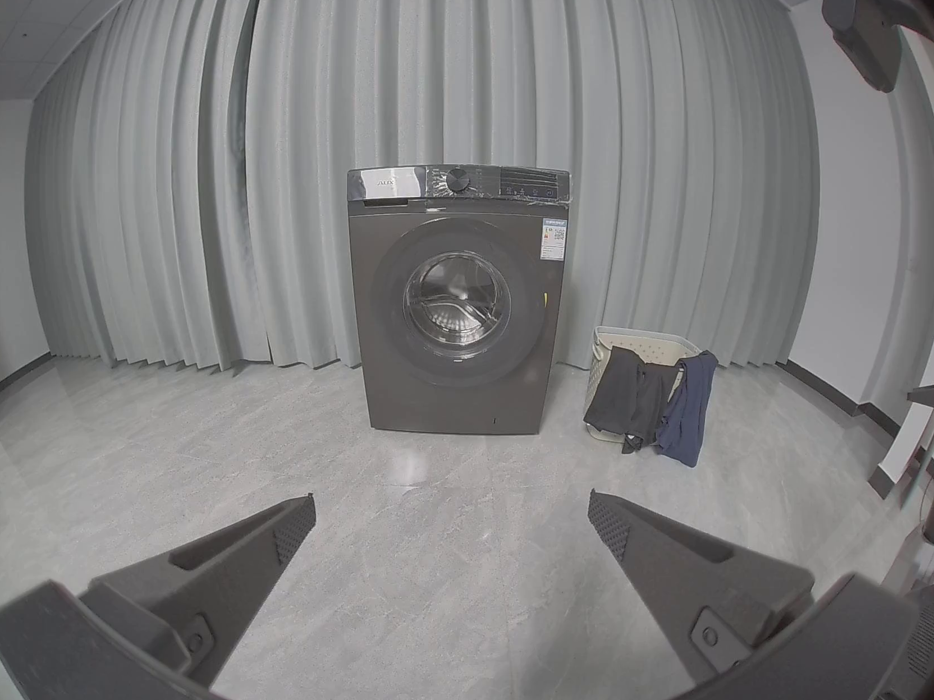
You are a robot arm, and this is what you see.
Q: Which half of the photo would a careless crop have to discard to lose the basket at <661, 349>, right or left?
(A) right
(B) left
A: A
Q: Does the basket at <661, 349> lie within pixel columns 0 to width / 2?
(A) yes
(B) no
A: B
